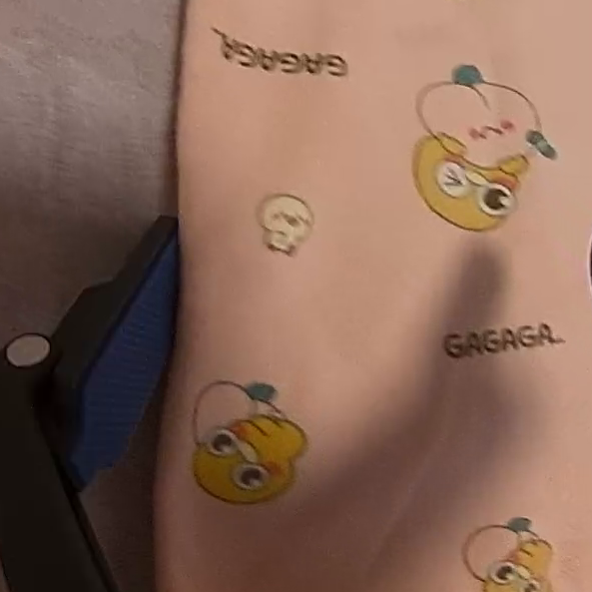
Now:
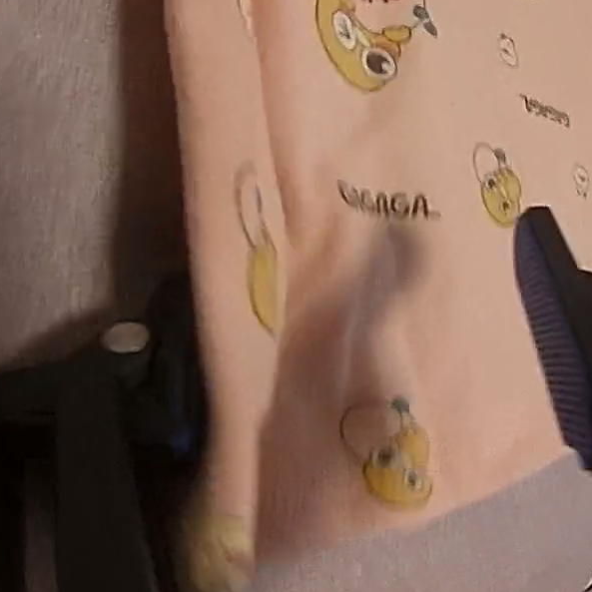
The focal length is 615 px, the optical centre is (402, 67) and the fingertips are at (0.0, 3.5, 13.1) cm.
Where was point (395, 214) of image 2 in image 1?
[522, 346]
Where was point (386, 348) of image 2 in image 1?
[504, 476]
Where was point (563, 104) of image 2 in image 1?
out of view
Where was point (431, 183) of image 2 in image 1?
[557, 309]
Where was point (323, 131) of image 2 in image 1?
[439, 290]
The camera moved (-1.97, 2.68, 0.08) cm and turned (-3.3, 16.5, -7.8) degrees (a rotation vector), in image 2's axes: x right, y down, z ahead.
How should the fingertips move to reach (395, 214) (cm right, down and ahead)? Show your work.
Match in image 1: (522, 346)
Lens distortion: too large to triangulate
Depth by eye ≈ 14.2 cm
Right of the camera = (x - centre x) · depth / focal length = (395 - 402) · 14.2 / 615 = -0.2 cm
Down from the camera = (y - centre y) · depth / focal length = (214 - 67) · 14.2 / 615 = 3.4 cm
From the fingertips = (right, down, depth) - fingertips = (-0.2, 3.4, 14.2) - (0.0, 3.5, 13.1) = (-0.2, -0.1, 1.1) cm
Would the fingertips close on that exact spot? maybe
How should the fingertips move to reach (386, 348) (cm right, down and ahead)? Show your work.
Match in image 1: (504, 476)
Lens distortion: too large to triangulate
Depth by eye ≈ 12.5 cm
Right of the camera ≈ -0.3 cm
Down from the camera ≈ 6.2 cm
From the fingertips = (right, down, depth) - fingertips = (-0.3, 6.2, 12.5) - (0.0, 3.5, 13.1) = (-0.3, 2.7, -0.6) cm
Would the fingertips close on that exact spot? no
